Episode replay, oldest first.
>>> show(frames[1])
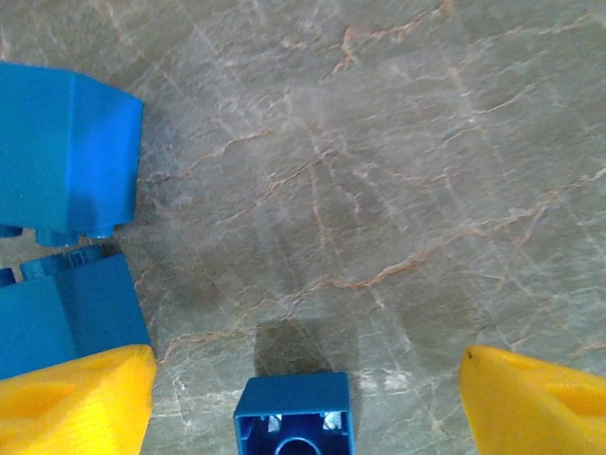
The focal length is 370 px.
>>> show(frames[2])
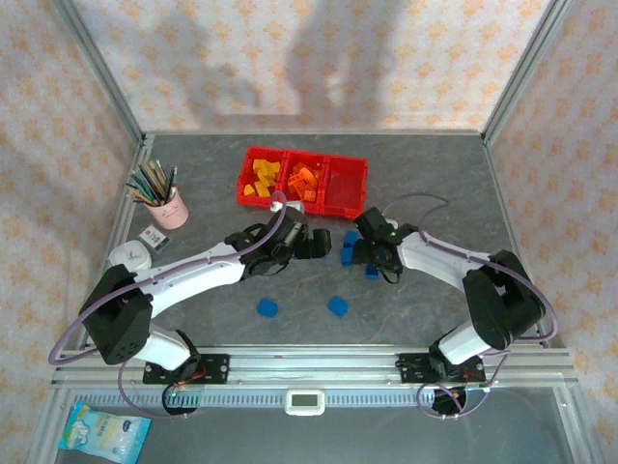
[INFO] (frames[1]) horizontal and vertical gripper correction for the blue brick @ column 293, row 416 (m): left 0.004; down 0.024
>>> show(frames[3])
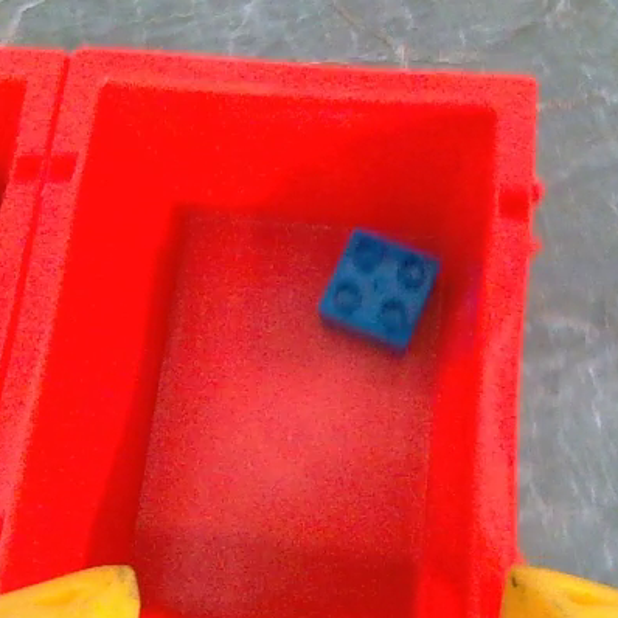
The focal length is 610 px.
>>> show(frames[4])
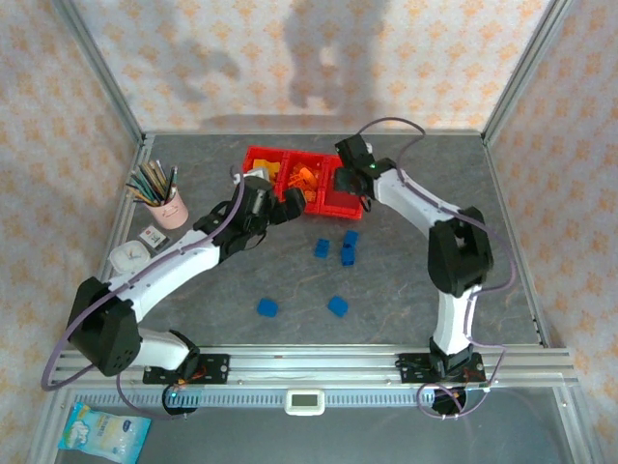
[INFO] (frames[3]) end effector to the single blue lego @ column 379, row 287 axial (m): 0.123
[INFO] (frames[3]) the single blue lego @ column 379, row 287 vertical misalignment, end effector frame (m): up 0.008
